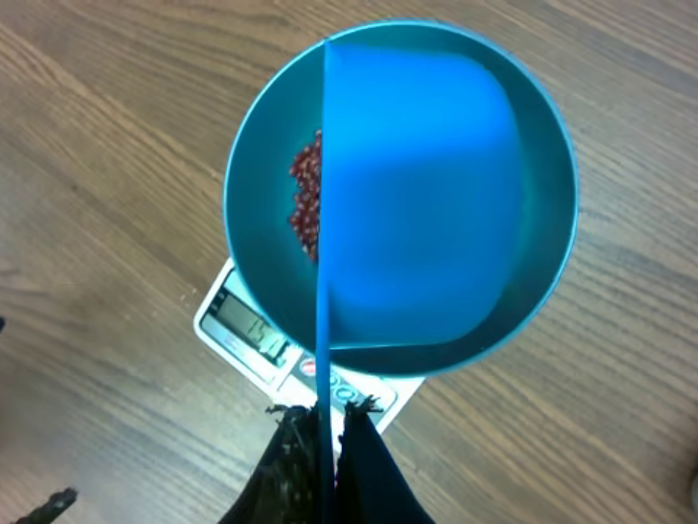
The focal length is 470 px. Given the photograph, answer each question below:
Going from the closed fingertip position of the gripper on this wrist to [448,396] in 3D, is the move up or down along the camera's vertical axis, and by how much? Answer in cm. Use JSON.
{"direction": "down", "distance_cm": 5.6}

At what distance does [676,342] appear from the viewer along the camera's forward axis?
0.290m

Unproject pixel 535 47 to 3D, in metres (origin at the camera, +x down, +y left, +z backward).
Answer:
(-0.137, -0.119, -0.301)

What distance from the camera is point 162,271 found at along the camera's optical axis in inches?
14.05

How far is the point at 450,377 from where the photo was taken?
31.7 cm

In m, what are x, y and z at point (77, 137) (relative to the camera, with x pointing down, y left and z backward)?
(-0.099, 0.216, -0.368)

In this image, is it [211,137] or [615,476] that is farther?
[211,137]

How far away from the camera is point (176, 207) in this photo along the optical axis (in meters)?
0.353

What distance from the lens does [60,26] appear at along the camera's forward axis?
369mm

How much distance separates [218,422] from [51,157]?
25.0 centimetres

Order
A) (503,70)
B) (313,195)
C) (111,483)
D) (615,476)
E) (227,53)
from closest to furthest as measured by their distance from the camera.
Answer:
(503,70)
(313,195)
(615,476)
(227,53)
(111,483)

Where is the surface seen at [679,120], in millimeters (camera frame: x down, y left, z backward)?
(-86, -201, -287)

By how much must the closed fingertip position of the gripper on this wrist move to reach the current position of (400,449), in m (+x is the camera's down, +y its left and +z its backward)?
(0.094, -0.037, -0.230)

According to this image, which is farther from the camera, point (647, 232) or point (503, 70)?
point (647, 232)

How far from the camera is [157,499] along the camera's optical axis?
1.192 ft

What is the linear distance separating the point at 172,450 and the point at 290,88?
284 mm

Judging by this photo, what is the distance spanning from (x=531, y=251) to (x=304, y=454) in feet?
0.611

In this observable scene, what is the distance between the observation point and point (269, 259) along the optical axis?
10.30 inches

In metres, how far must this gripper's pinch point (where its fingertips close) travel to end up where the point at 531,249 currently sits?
0.166

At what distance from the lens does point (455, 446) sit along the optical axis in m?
0.318

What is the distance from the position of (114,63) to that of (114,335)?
0.212 m

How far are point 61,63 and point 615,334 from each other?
45.3 cm

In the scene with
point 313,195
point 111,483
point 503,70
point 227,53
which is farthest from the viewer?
point 111,483

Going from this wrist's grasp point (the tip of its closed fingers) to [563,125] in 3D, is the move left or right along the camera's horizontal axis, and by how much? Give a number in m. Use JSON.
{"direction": "right", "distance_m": 0.093}

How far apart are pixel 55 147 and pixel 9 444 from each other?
0.826 feet

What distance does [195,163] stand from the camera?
349mm

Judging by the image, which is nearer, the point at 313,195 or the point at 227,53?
the point at 313,195
